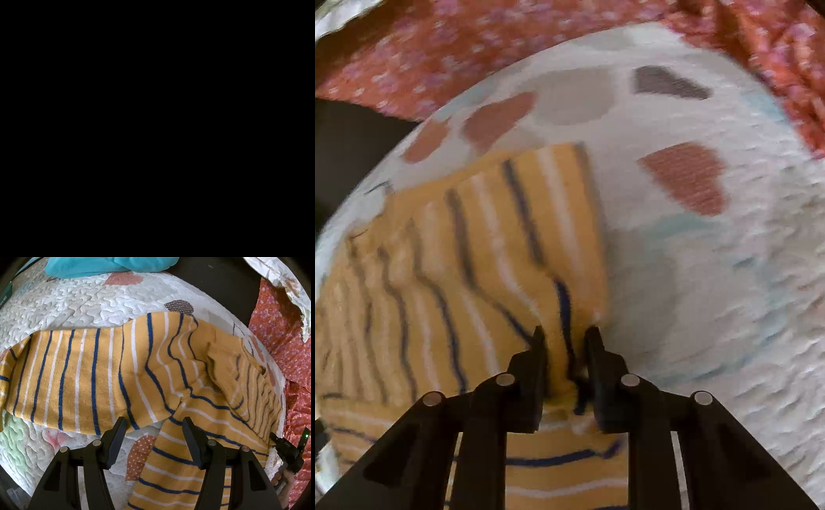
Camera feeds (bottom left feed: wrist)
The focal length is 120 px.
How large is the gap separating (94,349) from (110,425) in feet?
0.31

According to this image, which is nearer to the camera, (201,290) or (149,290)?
(149,290)

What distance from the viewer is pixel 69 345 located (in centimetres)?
12.5

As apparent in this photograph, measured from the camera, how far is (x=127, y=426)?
0.12m

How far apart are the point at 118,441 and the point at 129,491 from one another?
0.08m

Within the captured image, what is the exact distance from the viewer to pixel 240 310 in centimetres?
29.2

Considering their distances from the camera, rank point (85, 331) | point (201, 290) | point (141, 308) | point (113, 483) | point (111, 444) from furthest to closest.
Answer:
point (201, 290) > point (141, 308) > point (85, 331) > point (113, 483) > point (111, 444)

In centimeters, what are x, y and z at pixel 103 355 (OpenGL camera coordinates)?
(-6.4, 3.5, -13.6)

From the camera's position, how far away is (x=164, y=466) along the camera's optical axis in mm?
110

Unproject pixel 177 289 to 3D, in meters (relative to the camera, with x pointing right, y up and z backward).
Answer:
(0.054, 0.237, -0.230)

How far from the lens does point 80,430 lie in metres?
0.10

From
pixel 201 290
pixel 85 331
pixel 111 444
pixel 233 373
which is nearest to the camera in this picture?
pixel 111 444

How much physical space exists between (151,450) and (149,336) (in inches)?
5.03

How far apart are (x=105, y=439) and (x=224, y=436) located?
0.15 m

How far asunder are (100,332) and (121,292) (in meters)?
0.12

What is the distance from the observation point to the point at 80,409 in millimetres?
108

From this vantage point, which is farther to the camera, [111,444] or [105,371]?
[105,371]

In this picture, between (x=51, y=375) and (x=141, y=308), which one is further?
(x=141, y=308)

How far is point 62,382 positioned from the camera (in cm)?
10.9

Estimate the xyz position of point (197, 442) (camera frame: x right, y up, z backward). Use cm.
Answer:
(3.0, -4.2, -7.4)

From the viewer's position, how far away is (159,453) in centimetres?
11.6

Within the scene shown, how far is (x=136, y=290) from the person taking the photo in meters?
0.19
